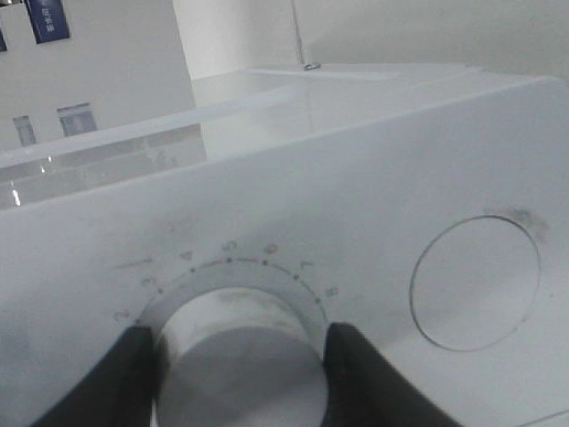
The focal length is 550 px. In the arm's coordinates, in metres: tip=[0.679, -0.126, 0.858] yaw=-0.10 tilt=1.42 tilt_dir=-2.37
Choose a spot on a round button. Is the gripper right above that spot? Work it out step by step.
Round button: pixel (476, 284)
Spot straight below the gripper: (234, 370)
Error right in the picture ≈ -0.007 m (as if seen from straight overhead; perspective puts the point's pixel right of the landing spot)
Error up in the picture ≈ -0.009 m (as if seen from straight overhead; perspective puts the point's pixel above the landing spot)
Picture right, in the arm's axes = (cos(yaw), sin(yaw)) = (cos(-0.10), sin(-0.10)) = (0.995, -0.100)
Picture up, in the arm's axes = (-sin(yaw), cos(yaw)) = (0.100, 0.995)
Move = error right × picture right + error up × picture up = -0.007 × (0.995, -0.100) + (-0.009) × (0.100, 0.995) = (-0.008, -0.008) m
Goal = tip + move = (0.679, -0.126) + (-0.008, -0.008) = (0.671, -0.134) m
Length of the move = √((-0.008)² + (-0.008)²) = 0.011 m
Lined up (within 0.02 m)? 0.011 < 0.02, so yes
